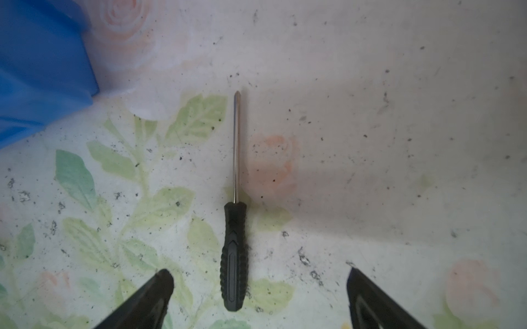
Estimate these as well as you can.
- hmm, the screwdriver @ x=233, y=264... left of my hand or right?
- That's left.
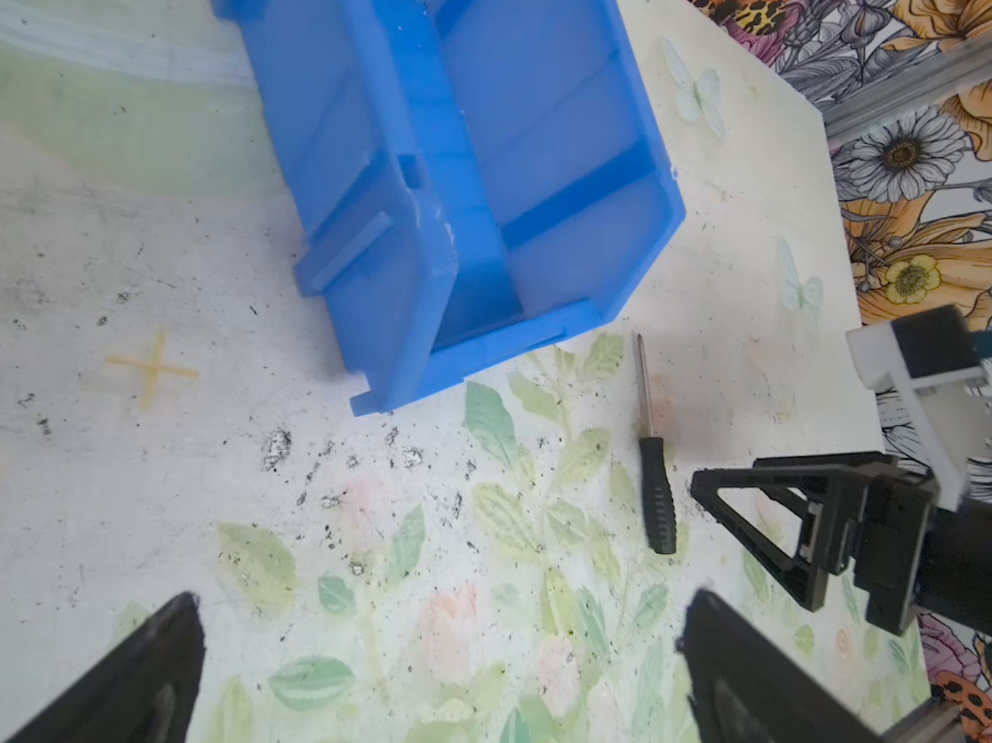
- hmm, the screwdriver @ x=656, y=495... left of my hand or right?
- That's right.
